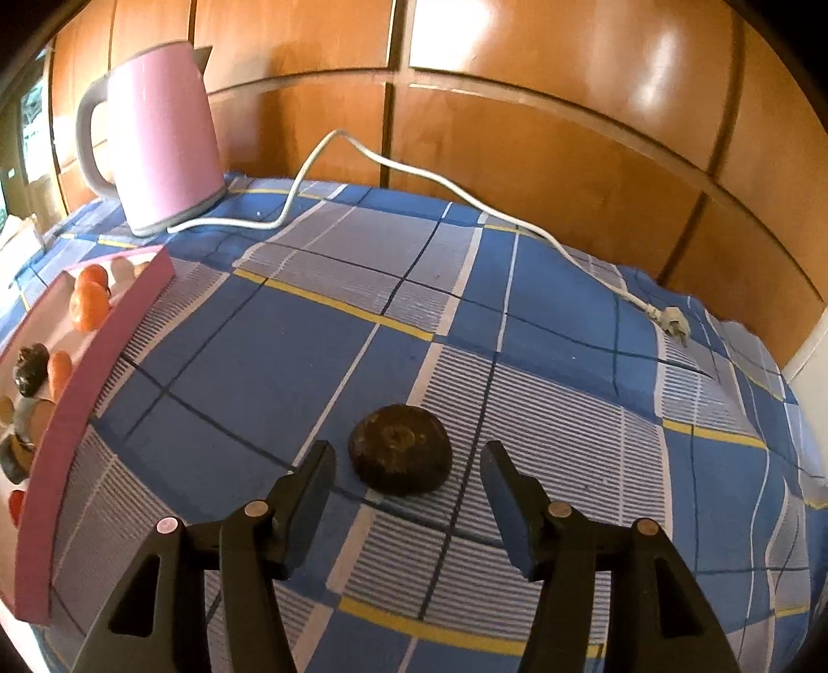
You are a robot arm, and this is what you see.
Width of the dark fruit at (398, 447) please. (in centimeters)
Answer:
My estimate is 4.4 cm.
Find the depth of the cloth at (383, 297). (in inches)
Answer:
It's roughly 8.6 in from the lens.
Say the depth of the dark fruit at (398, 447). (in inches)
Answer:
Roughly 5.0 in.
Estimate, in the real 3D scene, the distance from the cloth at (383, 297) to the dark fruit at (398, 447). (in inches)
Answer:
They're about 4.8 in apart.
